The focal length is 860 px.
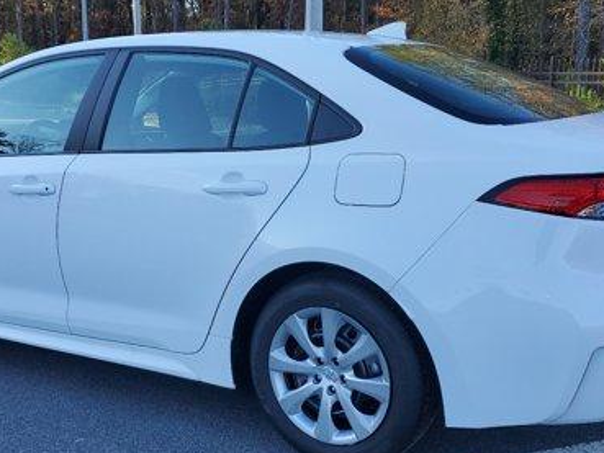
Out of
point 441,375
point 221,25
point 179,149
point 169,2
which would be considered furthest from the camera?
point 169,2

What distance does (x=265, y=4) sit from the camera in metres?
53.0

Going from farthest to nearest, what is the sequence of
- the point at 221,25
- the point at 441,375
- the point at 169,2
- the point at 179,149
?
the point at 169,2
the point at 221,25
the point at 179,149
the point at 441,375

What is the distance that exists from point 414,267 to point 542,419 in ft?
2.19

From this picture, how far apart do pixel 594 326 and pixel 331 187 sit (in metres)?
1.01

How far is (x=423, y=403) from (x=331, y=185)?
2.78 ft

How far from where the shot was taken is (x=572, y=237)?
9.26 ft

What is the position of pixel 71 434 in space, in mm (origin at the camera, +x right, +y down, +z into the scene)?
(-985, 887, 3651)

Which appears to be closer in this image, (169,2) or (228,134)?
(228,134)

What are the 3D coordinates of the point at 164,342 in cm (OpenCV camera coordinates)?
(-58, 49, 361)

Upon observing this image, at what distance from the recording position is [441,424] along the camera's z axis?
3.79 metres

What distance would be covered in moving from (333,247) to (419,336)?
44cm

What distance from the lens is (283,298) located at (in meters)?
3.29

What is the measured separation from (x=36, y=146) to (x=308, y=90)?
1425 millimetres

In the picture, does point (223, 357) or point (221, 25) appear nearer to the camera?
point (223, 357)

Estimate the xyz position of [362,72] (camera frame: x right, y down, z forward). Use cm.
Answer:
(23, -59, 333)

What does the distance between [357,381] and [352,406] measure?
0.11 metres

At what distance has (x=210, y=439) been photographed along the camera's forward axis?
363cm

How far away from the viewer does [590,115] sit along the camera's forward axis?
368 centimetres

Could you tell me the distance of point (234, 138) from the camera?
3468mm

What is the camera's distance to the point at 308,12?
1194 centimetres

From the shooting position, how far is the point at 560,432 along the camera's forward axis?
148 inches

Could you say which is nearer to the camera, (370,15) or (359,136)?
(359,136)
